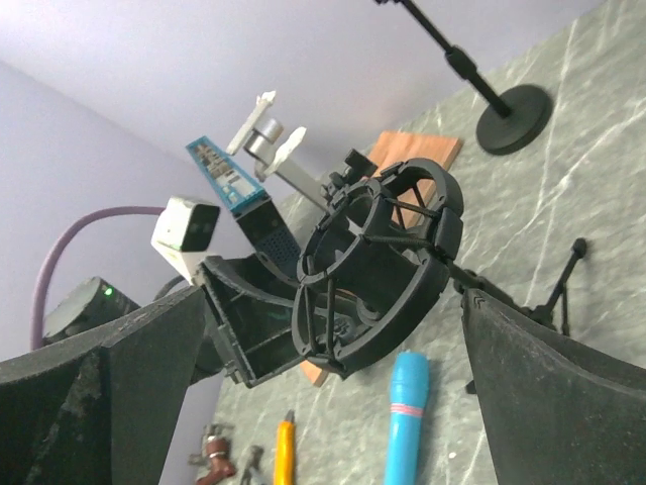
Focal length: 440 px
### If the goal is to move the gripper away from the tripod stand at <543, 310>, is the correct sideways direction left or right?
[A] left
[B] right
A

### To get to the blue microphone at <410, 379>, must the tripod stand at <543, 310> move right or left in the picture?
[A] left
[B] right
A

